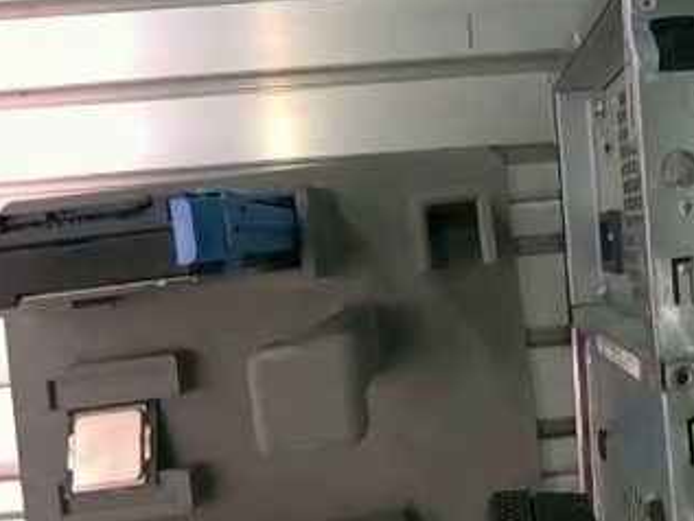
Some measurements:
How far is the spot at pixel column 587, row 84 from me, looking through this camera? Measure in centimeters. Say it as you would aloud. Thirty-four centimetres
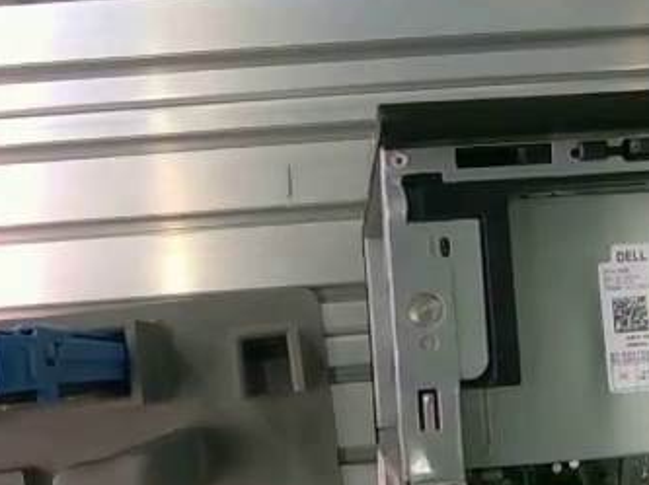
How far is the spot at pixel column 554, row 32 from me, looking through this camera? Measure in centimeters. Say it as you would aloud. Forty centimetres
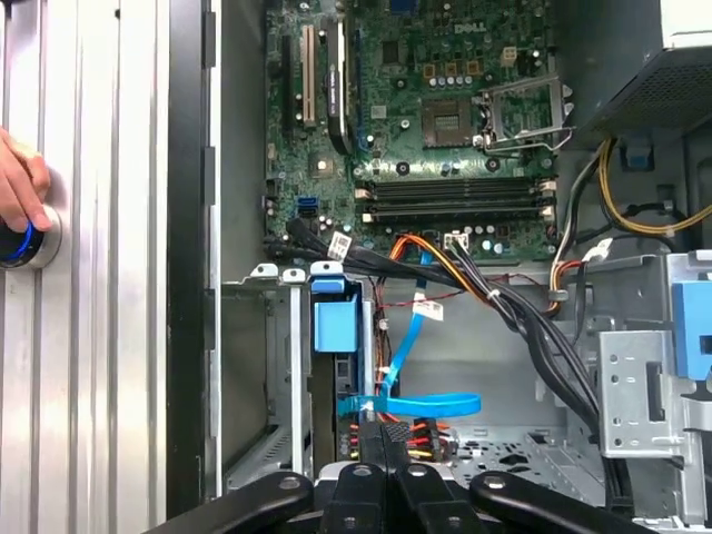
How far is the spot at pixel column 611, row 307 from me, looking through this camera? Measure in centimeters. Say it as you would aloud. Twenty-seven centimetres
